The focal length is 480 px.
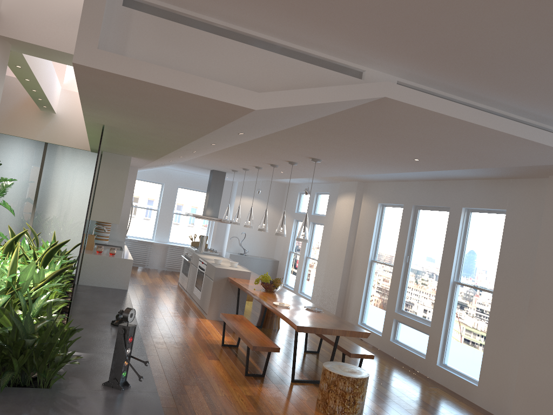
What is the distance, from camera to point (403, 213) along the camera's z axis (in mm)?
7622

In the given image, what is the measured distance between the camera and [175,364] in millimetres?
5202

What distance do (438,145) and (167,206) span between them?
9.29 m

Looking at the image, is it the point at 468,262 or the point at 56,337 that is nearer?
the point at 56,337

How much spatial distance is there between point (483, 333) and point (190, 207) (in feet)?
27.1

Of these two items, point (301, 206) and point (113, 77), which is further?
point (301, 206)

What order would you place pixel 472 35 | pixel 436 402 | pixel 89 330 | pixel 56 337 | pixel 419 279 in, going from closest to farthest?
1. pixel 472 35
2. pixel 56 337
3. pixel 89 330
4. pixel 436 402
5. pixel 419 279

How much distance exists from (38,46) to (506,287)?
17.2ft

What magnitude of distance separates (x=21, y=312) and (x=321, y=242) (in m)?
7.04

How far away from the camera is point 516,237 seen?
18.1ft

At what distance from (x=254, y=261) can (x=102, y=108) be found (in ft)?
29.4

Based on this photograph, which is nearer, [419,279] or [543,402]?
[543,402]

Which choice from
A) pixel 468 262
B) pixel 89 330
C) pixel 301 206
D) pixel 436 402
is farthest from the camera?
pixel 301 206

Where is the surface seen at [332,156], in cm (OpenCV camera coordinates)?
(62, -56, 527)

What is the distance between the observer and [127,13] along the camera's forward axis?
7.68 feet

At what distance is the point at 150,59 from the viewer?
2.39 m

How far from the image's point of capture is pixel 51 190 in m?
7.12

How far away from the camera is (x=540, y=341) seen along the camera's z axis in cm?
488

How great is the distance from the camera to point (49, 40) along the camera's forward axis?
311 centimetres

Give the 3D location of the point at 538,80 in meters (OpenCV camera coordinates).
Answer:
(1.39, -0.68, 2.55)

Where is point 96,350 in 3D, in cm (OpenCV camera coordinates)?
(-153, 122, 409)

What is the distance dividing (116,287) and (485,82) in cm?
571

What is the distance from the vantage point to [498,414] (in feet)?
17.5
